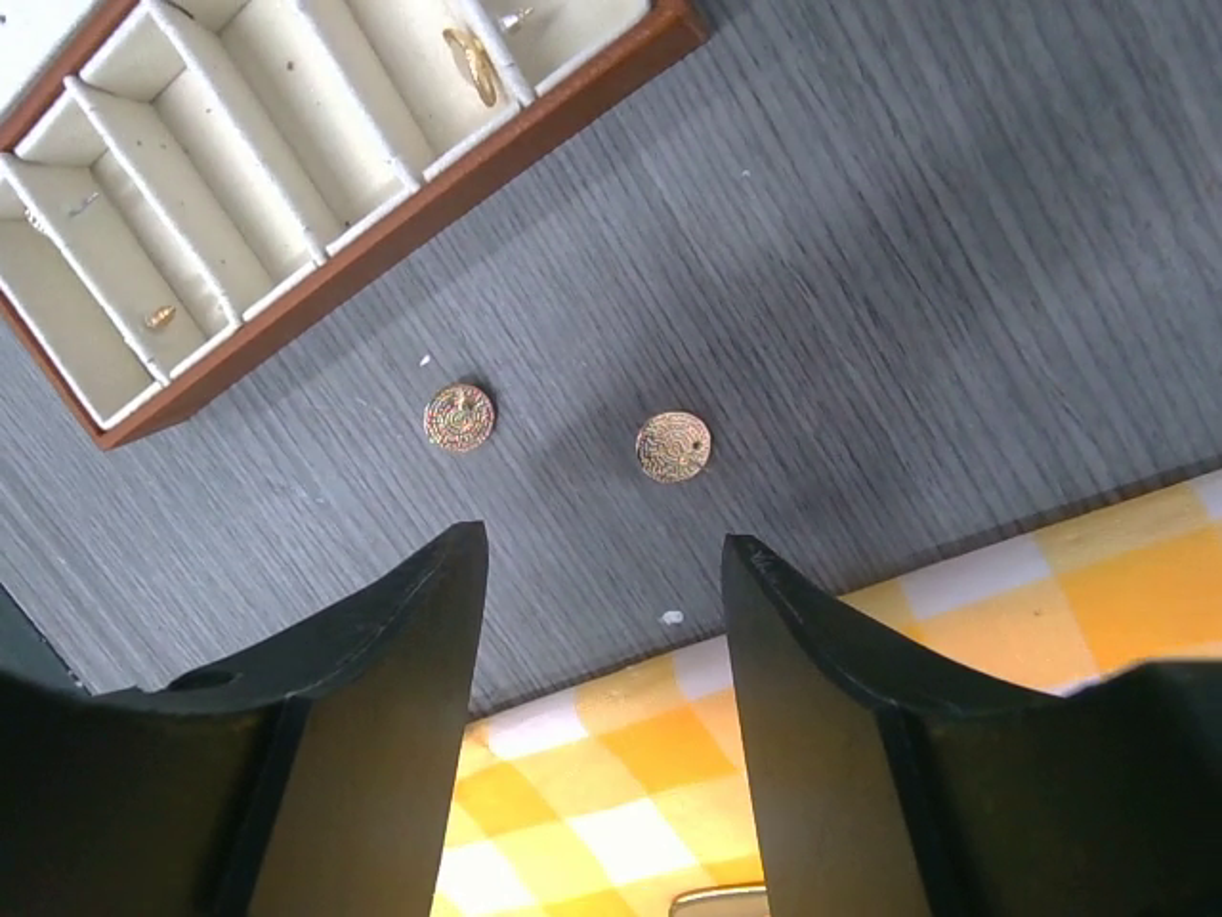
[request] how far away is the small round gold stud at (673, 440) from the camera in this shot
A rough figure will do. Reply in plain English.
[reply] It's about 15 cm away.
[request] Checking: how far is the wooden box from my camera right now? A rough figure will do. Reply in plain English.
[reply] I'd say 16 cm.
